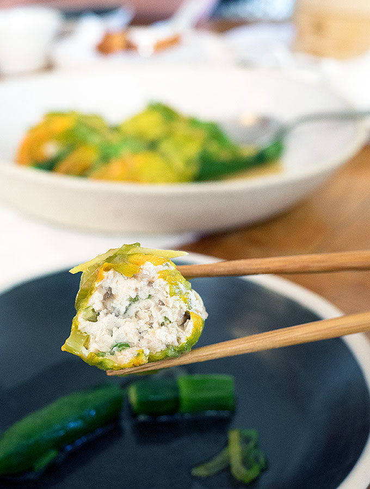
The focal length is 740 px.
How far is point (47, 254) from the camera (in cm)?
34.5
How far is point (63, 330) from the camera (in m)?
0.288
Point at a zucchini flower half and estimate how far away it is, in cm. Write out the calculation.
Pixel: (133, 309)
Endpoints: (61, 347), (192, 289)
Size in pixels = √((192 − 61)² + (347 − 289)²) = 143 px
Actual size ≈ 4.3 cm
Distance = focal length × actual size / size in pixels = 740 × 4.3 / 143 = 22.3 cm
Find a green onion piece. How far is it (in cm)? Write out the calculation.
Pixel: (224, 456)
Endpoints: (191, 474), (256, 443)
Size in pixels = √((256 − 191)² + (474 − 443)²) = 72 px
Actual size ≈ 2.4 cm
Distance = focal length × actual size / size in pixels = 740 × 2.4 / 72 = 24.7 cm
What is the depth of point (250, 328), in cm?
28.5
